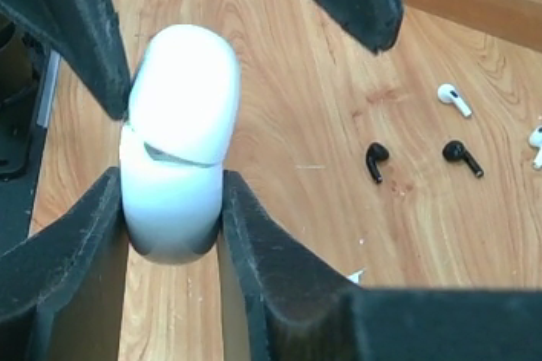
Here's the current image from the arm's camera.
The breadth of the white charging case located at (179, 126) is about 2.1 cm.
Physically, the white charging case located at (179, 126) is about 4.9 cm in length.
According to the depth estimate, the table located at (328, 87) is 50.4 cm from the camera.
